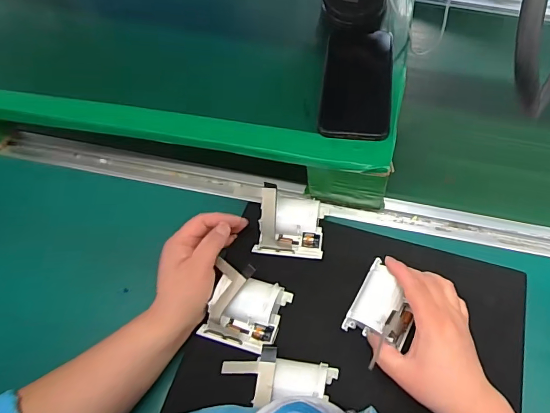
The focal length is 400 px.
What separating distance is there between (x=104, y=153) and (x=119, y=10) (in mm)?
418

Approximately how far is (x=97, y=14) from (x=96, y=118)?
1.932 ft

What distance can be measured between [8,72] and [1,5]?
115 mm

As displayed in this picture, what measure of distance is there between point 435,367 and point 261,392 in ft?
0.523

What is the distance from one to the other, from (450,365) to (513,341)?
0.126 metres

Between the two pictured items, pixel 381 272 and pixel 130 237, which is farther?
pixel 130 237

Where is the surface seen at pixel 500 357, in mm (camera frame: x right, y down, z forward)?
(246, 165, 406)

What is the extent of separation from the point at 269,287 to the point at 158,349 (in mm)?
119

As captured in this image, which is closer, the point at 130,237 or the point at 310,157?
the point at 310,157

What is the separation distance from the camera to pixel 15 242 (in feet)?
2.508

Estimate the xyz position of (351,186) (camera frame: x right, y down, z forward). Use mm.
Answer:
(97, -25, 478)

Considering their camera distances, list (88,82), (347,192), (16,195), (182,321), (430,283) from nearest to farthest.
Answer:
(430,283), (182,321), (347,192), (16,195), (88,82)

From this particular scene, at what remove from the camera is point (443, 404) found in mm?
338

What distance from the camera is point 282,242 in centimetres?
47.6

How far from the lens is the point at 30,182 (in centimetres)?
71.3

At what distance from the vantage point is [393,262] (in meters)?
0.402

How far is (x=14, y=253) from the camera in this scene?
0.765 metres

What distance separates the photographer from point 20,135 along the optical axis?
0.637 meters

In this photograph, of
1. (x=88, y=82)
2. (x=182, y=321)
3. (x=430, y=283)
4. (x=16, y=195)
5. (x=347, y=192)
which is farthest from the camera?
(x=88, y=82)

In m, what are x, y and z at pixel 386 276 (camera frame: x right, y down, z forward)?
(0.120, 0.073, 0.410)

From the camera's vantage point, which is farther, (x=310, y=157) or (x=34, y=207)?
(x=34, y=207)

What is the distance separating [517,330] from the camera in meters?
0.413

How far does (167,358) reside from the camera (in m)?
0.446
